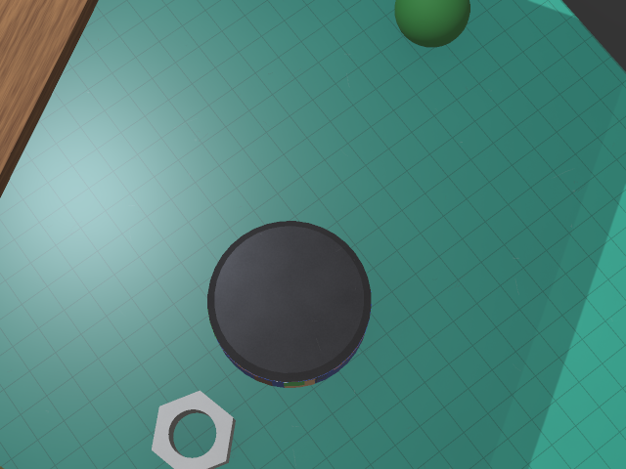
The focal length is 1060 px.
What is the depth value of the nut at column 172, row 418, in cm? A rough figure will do. Leave out the unit.
54
Estimate the distance that separates the point at column 189, row 412 and the can at column 290, row 304. Answer in cm. A rough figure will do. Leave out the unit.
8
What depth would a depth sensor at the camera report for the can at column 290, row 304, in cm? A rough figure will do. Leave out the unit.
54
Checking: how far is the point at column 525, row 374 from the nut at column 172, row 418, in cm? A rough figure will do. Leave out the unit.
19
Find the real distance, not the image one, between the point at column 620, row 235 and the point at column 596, row 430. Answer in cm. A rough figure will do. Leave out the unit.
11
